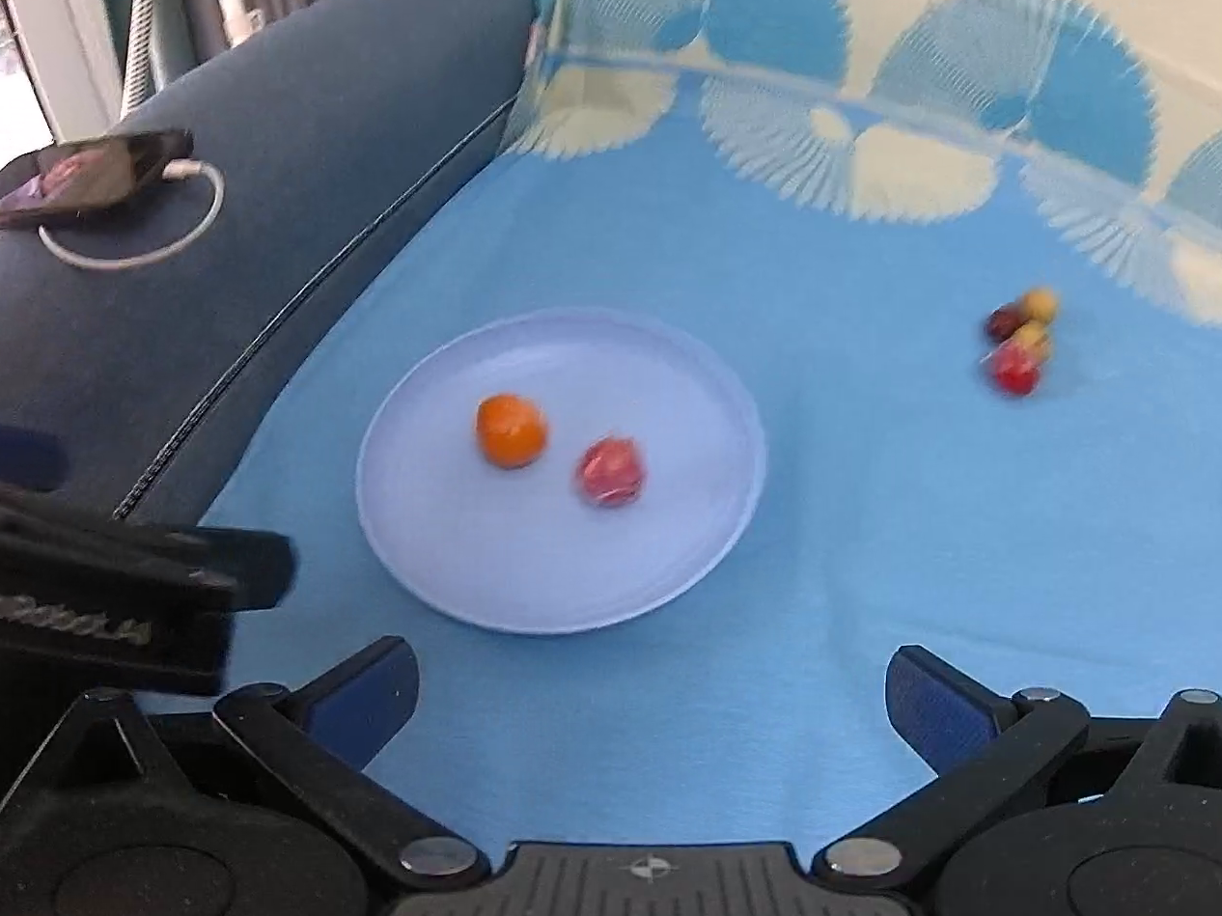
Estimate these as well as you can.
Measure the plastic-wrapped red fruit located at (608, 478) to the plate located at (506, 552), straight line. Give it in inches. 2.4in
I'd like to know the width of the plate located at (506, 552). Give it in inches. 7.9in
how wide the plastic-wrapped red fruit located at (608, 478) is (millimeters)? 33mm
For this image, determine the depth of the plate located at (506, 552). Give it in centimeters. 33.7cm
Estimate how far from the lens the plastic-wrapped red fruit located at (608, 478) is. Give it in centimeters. 34.3cm
